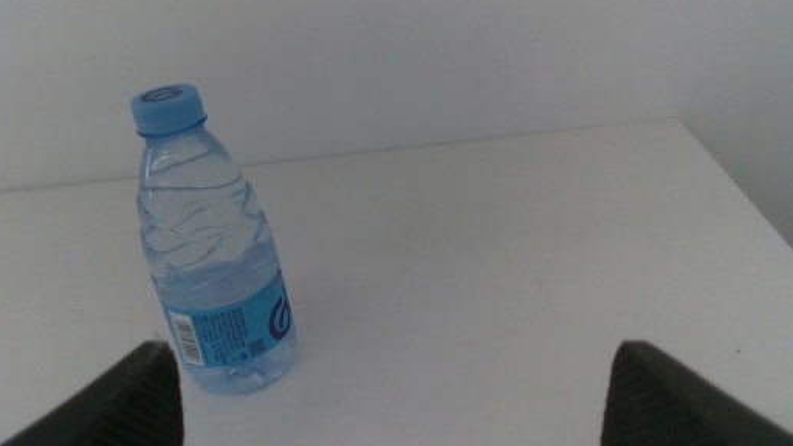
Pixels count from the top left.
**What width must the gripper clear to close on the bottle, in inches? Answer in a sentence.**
I'd say 2.5 inches.

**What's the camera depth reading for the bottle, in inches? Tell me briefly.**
13.5 inches from the camera.

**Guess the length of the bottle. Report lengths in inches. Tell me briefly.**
6.6 inches or so.

